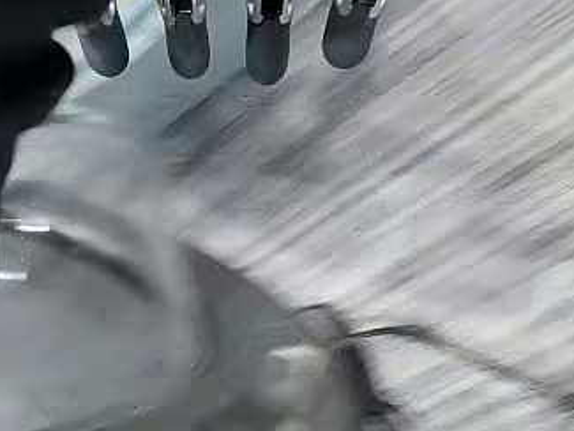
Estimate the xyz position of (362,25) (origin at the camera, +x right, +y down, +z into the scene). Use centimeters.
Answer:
(2.1, -5.3, 15.7)

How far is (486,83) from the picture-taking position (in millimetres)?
584

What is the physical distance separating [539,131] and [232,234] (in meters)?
0.335

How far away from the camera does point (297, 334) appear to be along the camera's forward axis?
7.81 inches

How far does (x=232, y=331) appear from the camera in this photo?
175mm

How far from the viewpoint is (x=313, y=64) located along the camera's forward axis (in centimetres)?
62.4

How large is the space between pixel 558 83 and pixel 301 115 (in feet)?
0.826

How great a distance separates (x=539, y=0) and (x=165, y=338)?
1.807 feet

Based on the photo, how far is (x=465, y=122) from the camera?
58.9 cm

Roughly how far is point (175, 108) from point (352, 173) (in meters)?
0.211

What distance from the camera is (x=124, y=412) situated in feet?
0.441

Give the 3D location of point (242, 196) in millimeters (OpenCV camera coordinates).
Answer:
(-52, -21, 646)

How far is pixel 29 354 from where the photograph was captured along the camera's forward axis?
14.1 centimetres

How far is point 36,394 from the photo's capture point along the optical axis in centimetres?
12.9

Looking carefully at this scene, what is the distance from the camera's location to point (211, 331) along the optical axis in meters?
0.171

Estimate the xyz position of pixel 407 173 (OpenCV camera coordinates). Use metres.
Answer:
(0.124, -0.044, 0.603)
